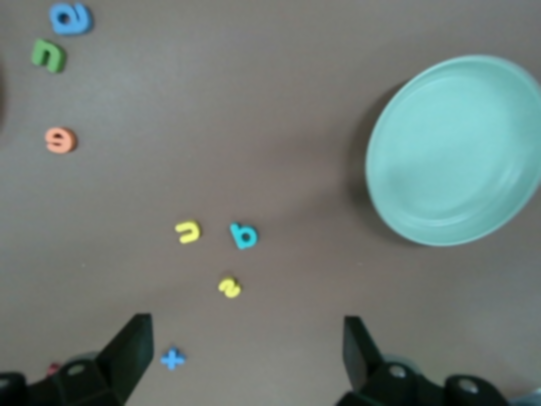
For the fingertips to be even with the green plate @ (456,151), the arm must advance 0.21 metres.
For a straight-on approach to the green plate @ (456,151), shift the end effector 0.22 metres to the right and 0.10 metres up.
